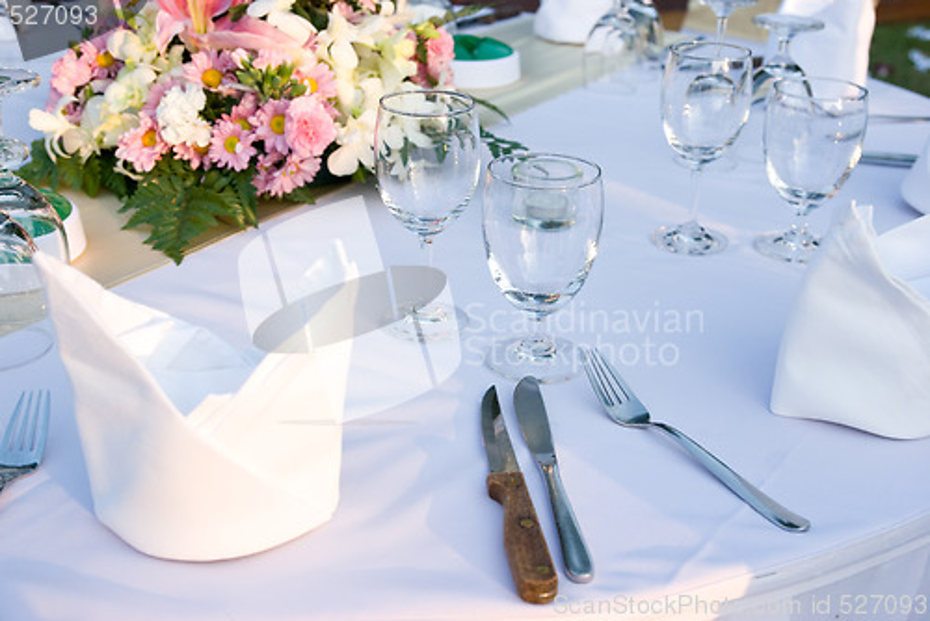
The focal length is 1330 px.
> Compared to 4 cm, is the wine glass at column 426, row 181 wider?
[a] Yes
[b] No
[a]
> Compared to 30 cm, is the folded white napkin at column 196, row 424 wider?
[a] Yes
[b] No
[b]
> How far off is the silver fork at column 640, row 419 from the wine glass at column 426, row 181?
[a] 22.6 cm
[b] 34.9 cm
[a]
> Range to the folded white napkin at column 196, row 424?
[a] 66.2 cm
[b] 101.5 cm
[a]
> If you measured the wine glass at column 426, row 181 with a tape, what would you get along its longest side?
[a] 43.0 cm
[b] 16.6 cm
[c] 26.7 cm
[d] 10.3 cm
[b]
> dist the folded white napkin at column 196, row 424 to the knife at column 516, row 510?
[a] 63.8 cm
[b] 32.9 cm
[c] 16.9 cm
[c]
